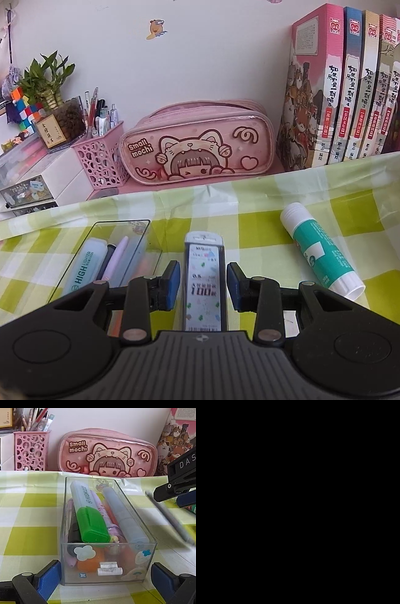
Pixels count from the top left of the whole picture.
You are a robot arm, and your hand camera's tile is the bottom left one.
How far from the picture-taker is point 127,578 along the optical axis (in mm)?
150

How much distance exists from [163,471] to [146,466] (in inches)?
2.01

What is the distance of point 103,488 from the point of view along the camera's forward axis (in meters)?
0.251

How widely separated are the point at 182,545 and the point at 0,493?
0.296 meters

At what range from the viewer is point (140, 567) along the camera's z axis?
0.148 m

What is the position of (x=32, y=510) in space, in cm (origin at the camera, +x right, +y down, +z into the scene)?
(-9.4, 0.5, 26.2)

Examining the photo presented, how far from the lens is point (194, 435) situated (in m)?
0.344

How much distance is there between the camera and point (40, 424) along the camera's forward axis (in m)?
0.368

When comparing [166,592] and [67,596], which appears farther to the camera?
[67,596]

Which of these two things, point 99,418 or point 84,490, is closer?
point 84,490

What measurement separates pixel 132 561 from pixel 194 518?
204mm

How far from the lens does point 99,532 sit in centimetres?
14.7

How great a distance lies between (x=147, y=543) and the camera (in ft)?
0.461

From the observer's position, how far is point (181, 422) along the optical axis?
39.5cm

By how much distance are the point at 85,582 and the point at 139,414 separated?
1.467 ft

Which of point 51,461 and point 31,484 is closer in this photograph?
point 31,484

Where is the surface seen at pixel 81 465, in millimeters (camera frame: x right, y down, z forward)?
(-35, -86, 396)
